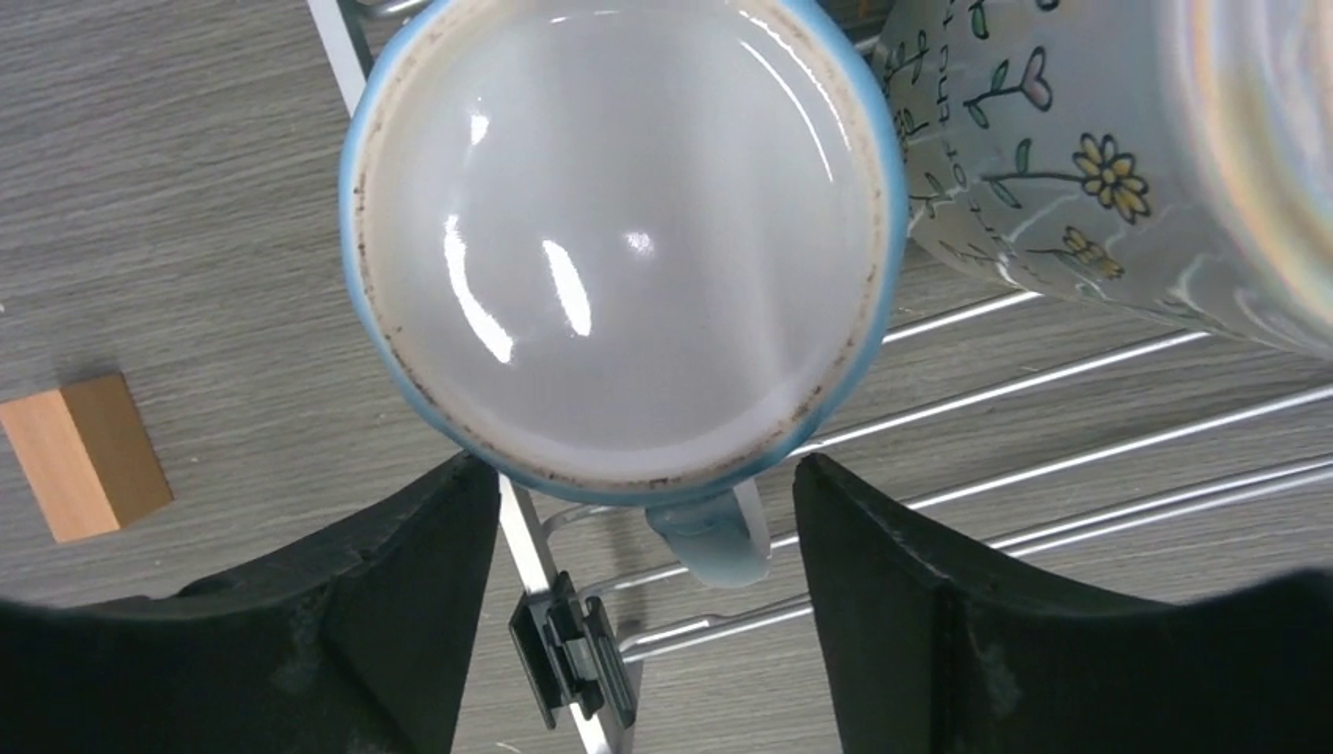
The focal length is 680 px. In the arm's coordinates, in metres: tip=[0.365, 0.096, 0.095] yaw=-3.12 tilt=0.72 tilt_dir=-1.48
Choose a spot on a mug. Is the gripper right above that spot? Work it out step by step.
Mug: pixel (623, 197)
Where the gripper would land: (663, 402)
Error right in the image ≈ 0.002 m
Error up in the image ≈ 0.051 m
Image right, in the arm's axes = (cos(yaw), sin(yaw)) = (cos(-3.12), sin(-3.12)) = (-1.000, -0.022)
Image up, in the arm's axes = (-sin(yaw), cos(yaw)) = (0.022, -1.000)
Move = error right × image right + error up × image up = 0.002 × (-1.000, -0.022) + 0.051 × (0.022, -1.000) = (-0.001, -0.051) m
Target = tip + move = (0.365, 0.096) + (-0.001, -0.051) = (0.364, 0.045) m
Length of the move = √((-0.001)² + (-0.051)²) = 0.051 m
Lined up (within 0.02 m)? 0.051 ≥ 0.02, so no
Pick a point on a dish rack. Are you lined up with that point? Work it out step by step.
Dish rack: pixel (1302, 475)
Where the gripper would land: (663, 402)
Error right in the image ≈ 0.213 m
Error up in the image ≈ -0.024 m
Image right, in the arm's axes = (cos(yaw), sin(yaw)) = (cos(-3.12), sin(-3.12)) = (-1.000, -0.022)
Image up, in the arm's axes = (-sin(yaw), cos(yaw)) = (0.022, -1.000)
Move = error right × image right + error up × image up = 0.213 × (-1.000, -0.022) + (-0.024) × (0.022, -1.000) = (-0.214, 0.019) m
Target = tip + move = (0.365, 0.096) + (-0.214, 0.019) = (0.151, 0.115) m
Length of the move = √((-0.214)² + 0.019²) = 0.215 m
Lined up (within 0.02 m)? 0.215 ≥ 0.02, so no
